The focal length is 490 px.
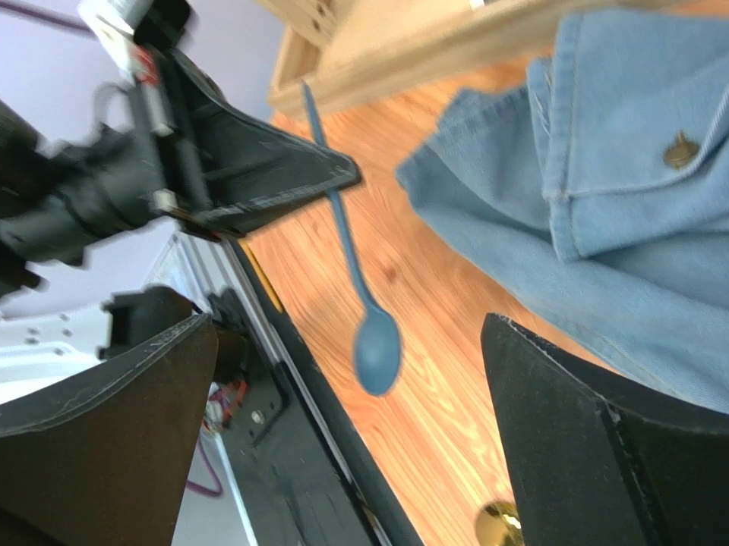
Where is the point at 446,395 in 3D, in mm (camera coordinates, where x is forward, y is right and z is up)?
(370, 61, -92)

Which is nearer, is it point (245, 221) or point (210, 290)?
point (245, 221)

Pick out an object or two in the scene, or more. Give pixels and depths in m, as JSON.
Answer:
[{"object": "crumpled denim shirt", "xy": [689, 227], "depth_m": 0.260}]

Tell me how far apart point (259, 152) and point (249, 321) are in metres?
0.332

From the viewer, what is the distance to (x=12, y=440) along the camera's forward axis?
0.060m

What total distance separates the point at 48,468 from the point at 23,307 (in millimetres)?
810

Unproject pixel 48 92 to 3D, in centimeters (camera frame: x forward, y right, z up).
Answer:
(58.1, -38.7, 22.2)

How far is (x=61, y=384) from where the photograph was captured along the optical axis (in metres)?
0.092

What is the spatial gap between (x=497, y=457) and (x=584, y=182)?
0.614 feet

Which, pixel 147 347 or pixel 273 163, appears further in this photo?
pixel 273 163

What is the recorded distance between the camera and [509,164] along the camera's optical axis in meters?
0.349

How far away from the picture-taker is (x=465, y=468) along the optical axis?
0.345 meters

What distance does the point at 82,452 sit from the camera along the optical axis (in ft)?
0.249

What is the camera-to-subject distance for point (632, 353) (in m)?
0.276

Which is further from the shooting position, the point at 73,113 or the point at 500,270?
the point at 73,113

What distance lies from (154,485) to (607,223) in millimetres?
263

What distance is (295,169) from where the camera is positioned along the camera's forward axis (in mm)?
263

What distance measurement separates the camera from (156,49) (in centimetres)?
26.7
